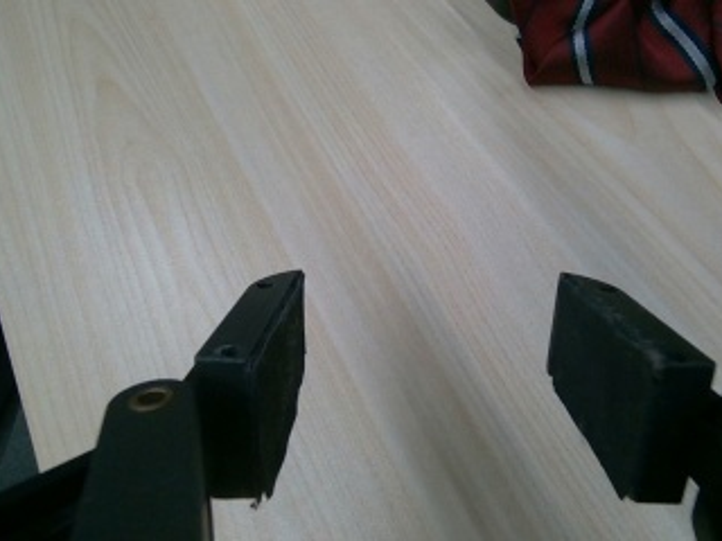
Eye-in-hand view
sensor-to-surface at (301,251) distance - 18.0 cm.
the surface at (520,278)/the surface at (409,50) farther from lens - The surface at (409,50).
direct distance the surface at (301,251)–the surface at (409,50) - 9.6 cm.
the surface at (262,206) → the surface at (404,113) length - 6.6 cm.
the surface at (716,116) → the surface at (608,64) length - 4.5 cm.
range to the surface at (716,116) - 17.4 cm.
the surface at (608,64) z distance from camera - 17.4 cm.
